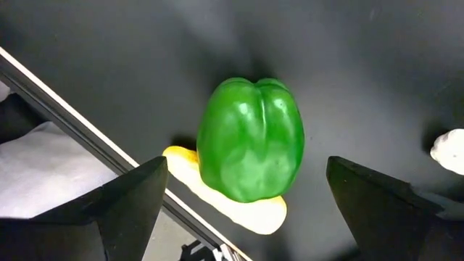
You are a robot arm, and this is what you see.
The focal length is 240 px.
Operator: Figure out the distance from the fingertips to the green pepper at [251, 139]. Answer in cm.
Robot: From the end effector fingertips to the green pepper at [251, 139] it is 3 cm.
